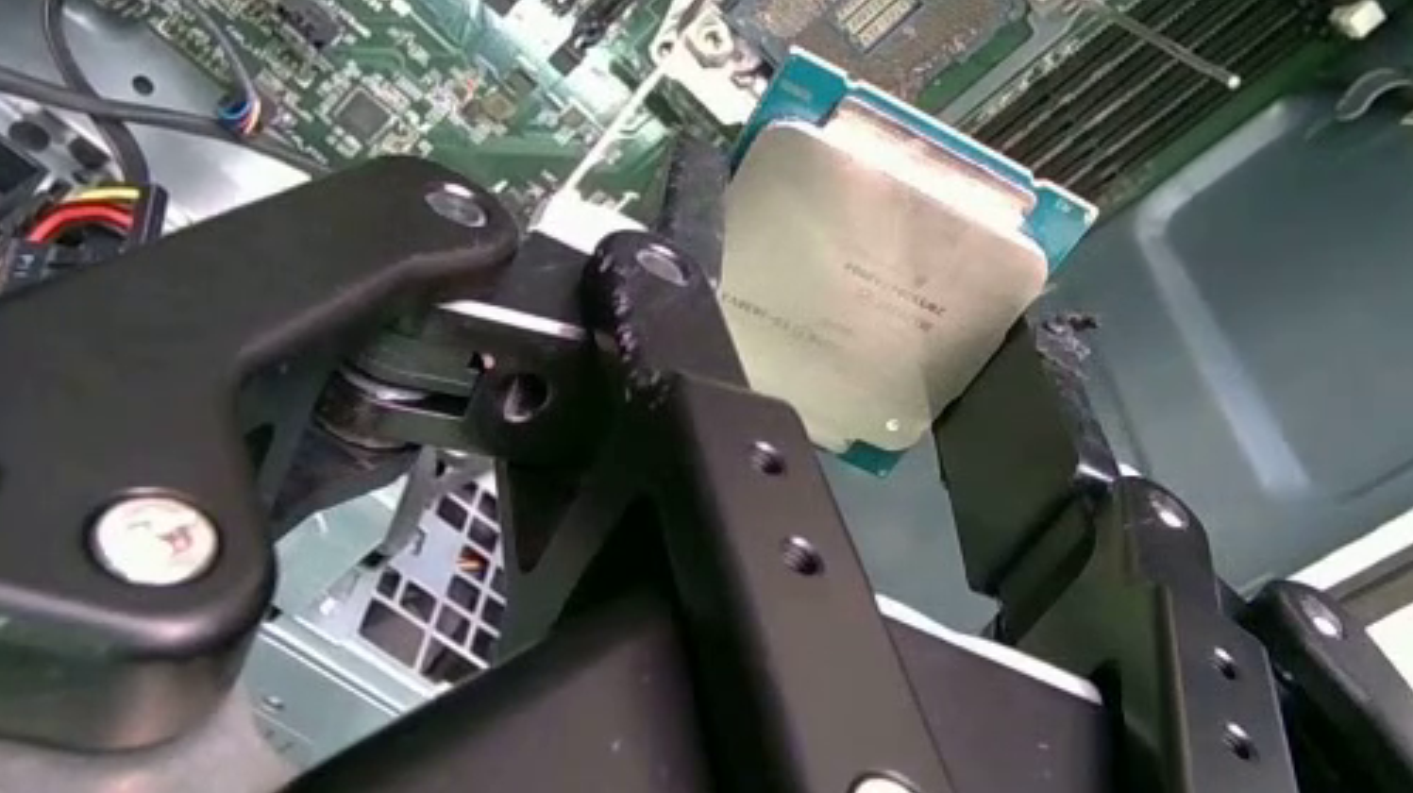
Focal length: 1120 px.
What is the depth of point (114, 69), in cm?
30.7
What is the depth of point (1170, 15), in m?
0.284
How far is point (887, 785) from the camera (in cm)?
6.5
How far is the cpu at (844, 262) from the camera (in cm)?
14.7
